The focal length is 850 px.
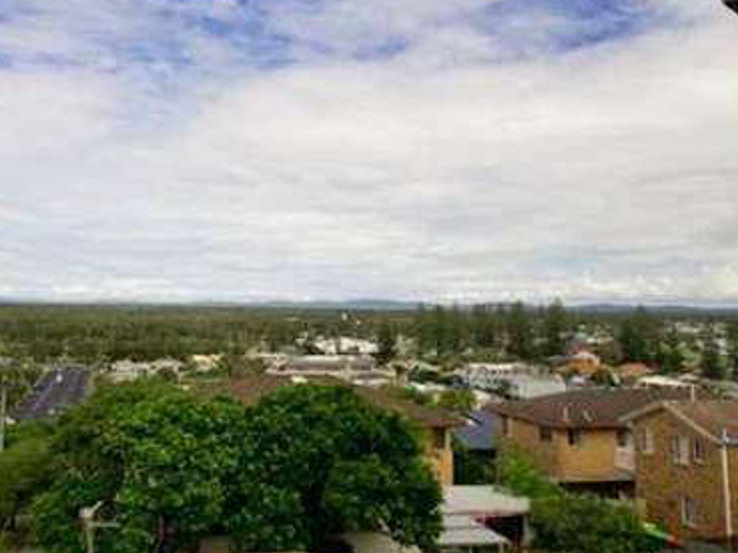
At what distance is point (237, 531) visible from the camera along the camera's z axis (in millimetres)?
17146

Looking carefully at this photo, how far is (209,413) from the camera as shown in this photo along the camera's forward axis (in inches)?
714

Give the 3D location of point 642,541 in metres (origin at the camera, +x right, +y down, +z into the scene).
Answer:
(6.20, 6.05, 21.38)

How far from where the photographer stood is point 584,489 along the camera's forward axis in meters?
29.4

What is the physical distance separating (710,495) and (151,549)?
13.9 meters

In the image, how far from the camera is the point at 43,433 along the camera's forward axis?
28.4 metres

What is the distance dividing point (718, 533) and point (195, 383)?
38.2m

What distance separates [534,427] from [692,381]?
104ft

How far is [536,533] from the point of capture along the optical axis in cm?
2248

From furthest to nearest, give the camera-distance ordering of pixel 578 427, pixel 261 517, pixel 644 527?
1. pixel 578 427
2. pixel 644 527
3. pixel 261 517

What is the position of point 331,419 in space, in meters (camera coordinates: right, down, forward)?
(-0.86, 2.93, 18.17)

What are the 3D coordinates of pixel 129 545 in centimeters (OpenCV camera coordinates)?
(-458, 503, 1624)

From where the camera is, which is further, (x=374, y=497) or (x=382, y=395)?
(x=382, y=395)

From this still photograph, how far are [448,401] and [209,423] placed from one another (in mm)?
31057

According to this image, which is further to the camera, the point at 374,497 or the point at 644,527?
the point at 644,527

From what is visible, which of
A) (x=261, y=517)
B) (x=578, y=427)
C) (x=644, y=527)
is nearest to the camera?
(x=261, y=517)

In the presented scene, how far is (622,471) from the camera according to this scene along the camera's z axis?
97.3 feet

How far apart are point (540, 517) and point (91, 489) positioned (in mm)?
10743

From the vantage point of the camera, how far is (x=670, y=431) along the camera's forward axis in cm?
2429

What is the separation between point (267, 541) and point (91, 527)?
11.2 feet

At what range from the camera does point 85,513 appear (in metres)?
16.5

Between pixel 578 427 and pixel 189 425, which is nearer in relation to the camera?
pixel 189 425

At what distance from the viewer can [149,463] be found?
55.3 ft
